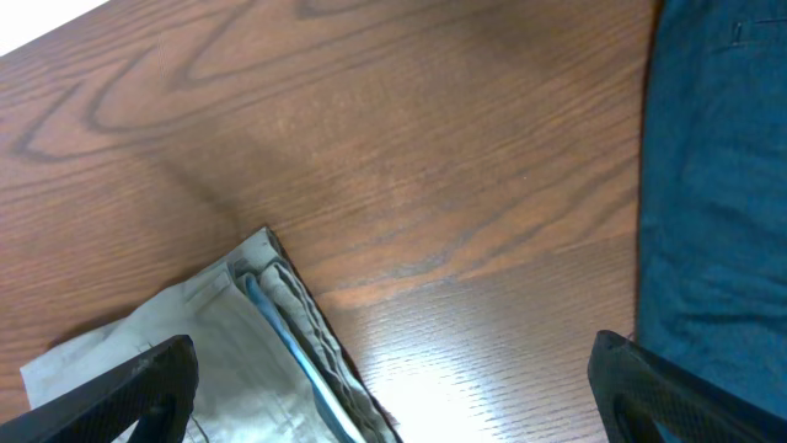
lateral gap to the navy garment @ (721, 185) (m): right by 0.22
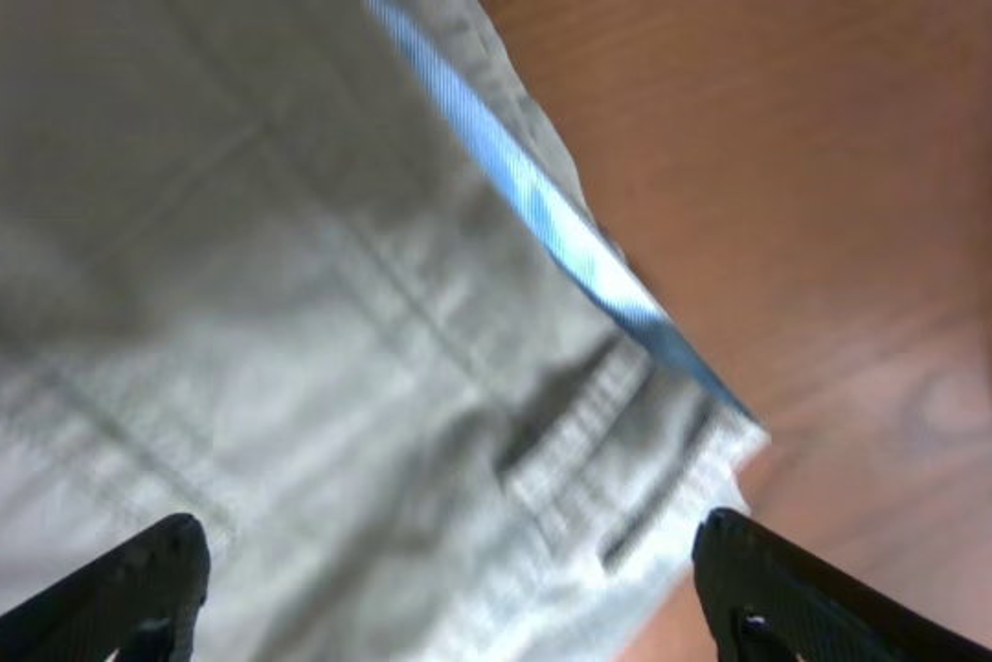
lateral gap to the khaki cloth @ (228, 276) (m): left by 0.06
